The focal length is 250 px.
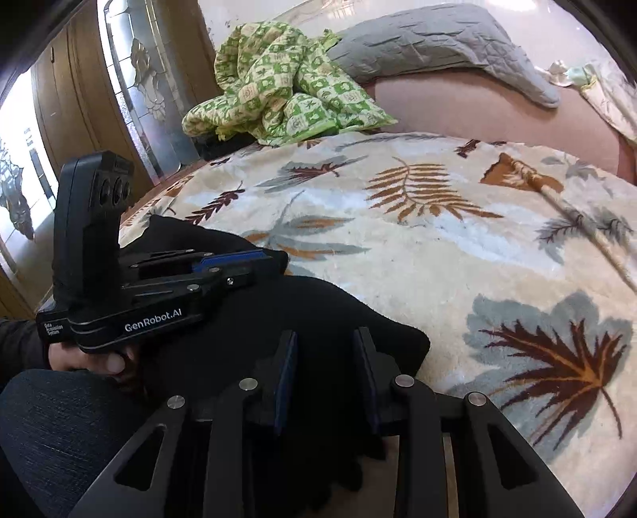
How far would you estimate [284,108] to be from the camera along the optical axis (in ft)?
1.673

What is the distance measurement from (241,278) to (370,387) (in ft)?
0.373

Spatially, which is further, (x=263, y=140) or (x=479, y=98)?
(x=263, y=140)

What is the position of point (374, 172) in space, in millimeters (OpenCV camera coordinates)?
(66, -136, 304)

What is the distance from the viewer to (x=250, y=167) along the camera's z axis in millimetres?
419

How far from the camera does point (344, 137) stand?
456 mm

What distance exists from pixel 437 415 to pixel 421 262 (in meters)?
0.128

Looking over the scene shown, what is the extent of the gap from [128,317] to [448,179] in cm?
32.8

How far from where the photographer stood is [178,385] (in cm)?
10.7

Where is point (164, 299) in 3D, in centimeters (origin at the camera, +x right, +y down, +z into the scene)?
(-8.6, 1.3, 11.1)

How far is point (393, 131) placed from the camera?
0.504 m

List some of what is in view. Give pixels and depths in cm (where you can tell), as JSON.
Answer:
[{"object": "wooden door", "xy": [79, 100]}, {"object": "pants", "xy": [298, 319], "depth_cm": 13.3}]

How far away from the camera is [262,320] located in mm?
135

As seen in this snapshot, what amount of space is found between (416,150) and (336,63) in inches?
15.05

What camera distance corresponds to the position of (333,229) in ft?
0.740

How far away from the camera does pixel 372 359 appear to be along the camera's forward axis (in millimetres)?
90

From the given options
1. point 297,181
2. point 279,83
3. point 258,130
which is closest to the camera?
point 297,181

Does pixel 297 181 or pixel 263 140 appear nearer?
pixel 297 181
